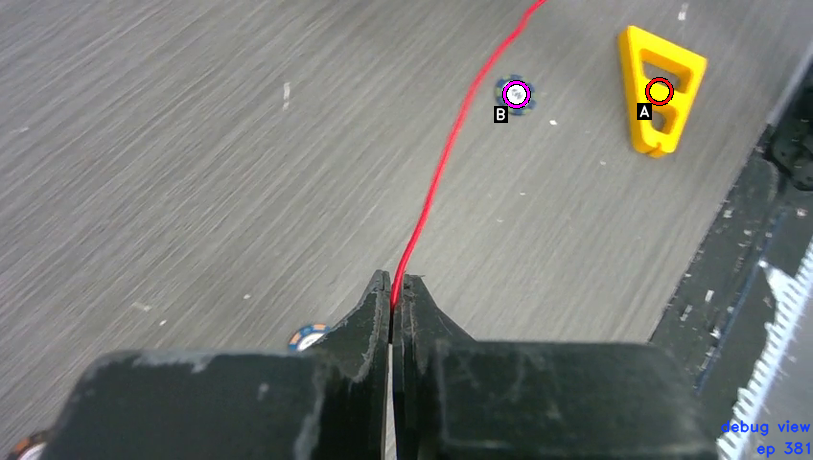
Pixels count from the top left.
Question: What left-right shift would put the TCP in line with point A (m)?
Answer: right by 0.256

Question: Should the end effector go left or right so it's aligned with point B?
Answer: right

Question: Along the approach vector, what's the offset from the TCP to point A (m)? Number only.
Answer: 0.286

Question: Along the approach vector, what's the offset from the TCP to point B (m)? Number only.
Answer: 0.260

